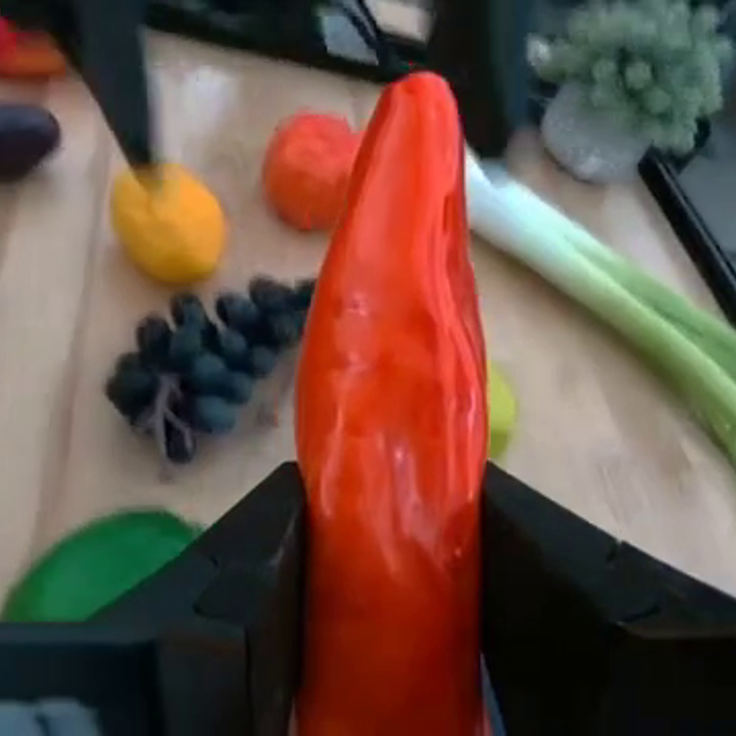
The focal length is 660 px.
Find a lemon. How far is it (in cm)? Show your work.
Pixel: (168, 215)
Endpoints: (116, 234), (223, 216)
Span in pixels = √((223 - 116)² + (234 - 216)²) = 109 px
Real span ≈ 5.8 cm
Depth = focal length × real span / span in pixels = 660 × 5.8 / 109 = 35.1 cm
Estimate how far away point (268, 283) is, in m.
0.35
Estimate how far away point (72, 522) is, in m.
0.28
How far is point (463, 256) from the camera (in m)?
0.10
